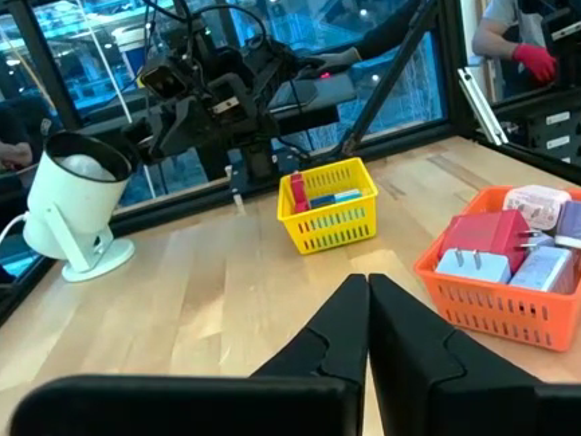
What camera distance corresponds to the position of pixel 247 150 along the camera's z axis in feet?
2.39

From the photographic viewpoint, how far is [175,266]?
58.3 cm

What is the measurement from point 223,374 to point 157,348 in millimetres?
96

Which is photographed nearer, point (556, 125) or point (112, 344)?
point (112, 344)

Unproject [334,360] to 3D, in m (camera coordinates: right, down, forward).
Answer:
(0.007, 0.021, 0.063)

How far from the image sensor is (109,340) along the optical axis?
1.523ft

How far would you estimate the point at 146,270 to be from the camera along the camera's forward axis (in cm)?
59.9

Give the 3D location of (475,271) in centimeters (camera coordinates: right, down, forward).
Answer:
(12.9, 3.7, 29.3)

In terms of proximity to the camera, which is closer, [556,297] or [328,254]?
[556,297]

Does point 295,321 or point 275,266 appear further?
point 275,266

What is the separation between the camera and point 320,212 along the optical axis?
0.47 m

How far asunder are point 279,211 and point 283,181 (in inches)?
3.54

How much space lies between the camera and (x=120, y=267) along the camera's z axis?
24.77 inches

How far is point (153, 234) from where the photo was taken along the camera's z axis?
0.72m

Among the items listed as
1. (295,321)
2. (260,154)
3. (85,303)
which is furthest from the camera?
(260,154)

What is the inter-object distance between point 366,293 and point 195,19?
0.59 meters

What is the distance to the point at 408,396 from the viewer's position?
68 mm

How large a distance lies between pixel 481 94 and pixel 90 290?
65.9cm

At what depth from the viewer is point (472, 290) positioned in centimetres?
28.9

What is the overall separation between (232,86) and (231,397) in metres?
0.53

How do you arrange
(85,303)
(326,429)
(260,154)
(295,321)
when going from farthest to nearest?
(260,154) > (85,303) > (295,321) > (326,429)

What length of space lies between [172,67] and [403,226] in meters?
0.34

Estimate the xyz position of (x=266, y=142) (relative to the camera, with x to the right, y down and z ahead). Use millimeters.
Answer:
(-38, -124, 725)
